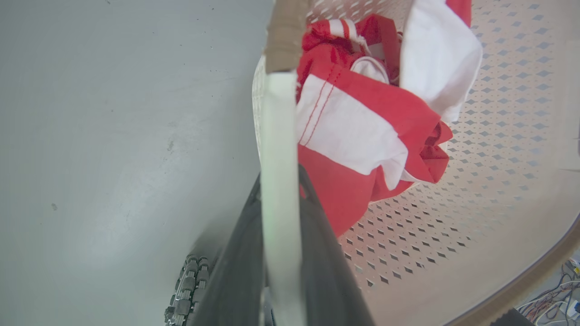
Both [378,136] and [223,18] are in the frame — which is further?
[223,18]

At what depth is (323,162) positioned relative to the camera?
161 millimetres

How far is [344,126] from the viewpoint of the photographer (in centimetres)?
15.1

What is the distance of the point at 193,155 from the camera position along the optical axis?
1.442ft

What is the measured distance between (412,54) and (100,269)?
0.610 m

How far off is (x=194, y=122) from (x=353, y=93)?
0.362 metres

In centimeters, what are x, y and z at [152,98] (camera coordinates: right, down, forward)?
(-25.0, -10.6, 40.0)

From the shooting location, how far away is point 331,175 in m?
0.164

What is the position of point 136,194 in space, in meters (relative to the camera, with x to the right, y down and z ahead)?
(-0.297, 0.075, 0.426)

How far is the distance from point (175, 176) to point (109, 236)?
0.568ft

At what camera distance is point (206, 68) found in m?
0.415

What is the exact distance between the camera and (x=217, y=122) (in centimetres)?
43.7

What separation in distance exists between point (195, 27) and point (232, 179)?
0.301 metres

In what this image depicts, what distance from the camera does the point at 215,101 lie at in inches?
16.87

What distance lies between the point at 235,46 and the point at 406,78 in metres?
0.361

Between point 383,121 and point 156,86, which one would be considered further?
point 156,86

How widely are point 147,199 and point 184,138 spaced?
0.470 feet

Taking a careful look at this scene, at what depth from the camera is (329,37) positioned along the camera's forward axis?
0.565 ft

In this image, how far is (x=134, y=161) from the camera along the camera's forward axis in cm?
41.4

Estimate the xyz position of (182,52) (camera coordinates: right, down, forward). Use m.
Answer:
(-0.196, -0.191, 0.402)

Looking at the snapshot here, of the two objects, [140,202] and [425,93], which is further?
[140,202]
